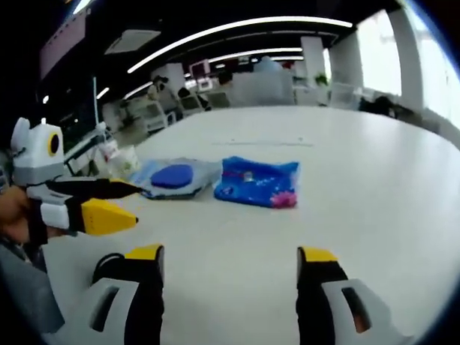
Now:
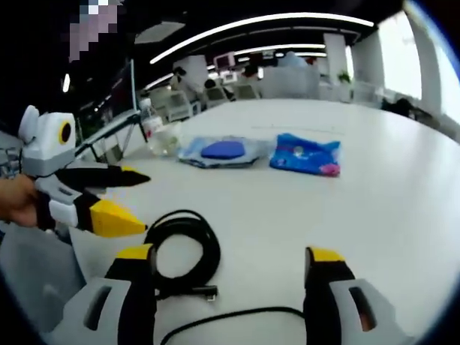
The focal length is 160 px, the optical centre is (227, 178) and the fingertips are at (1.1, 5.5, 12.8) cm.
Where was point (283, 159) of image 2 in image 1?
[229, 188]
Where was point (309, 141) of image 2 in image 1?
[261, 163]
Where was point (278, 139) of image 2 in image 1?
[224, 163]
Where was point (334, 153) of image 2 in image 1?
[291, 177]
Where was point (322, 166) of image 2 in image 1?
[274, 195]
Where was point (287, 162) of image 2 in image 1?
[233, 191]
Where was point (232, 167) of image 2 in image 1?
[176, 198]
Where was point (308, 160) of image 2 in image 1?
[259, 189]
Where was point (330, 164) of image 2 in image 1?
[285, 192]
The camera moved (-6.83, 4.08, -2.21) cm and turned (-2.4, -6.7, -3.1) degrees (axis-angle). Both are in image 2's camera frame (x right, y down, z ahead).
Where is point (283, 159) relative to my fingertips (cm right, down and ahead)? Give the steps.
Match in image 1: (229, 188)
Lens distortion: too large to triangulate
Depth ≈ 28.1 cm
Right of the camera ≈ 10.3 cm
Down from the camera ≈ -3.5 cm
From the fingertips = (right, down, depth) − fingertips = (10.3, -3.5, 28.1) − (1.1, 5.5, 12.8) = (9.2, -9.0, 15.3) cm
Between the fingers? no
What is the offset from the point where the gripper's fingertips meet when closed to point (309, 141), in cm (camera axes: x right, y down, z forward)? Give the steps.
Match in image 1: (261, 163)
Lens distortion: too large to triangulate
Depth ≈ 27.1 cm
Right of the camera ≈ 15.6 cm
Down from the camera ≈ -7.1 cm
From the fingertips = (right, down, depth) − fingertips = (15.6, -7.1, 27.1) − (1.1, 5.5, 12.8) = (14.5, -12.6, 14.3) cm
Between the fingers? no
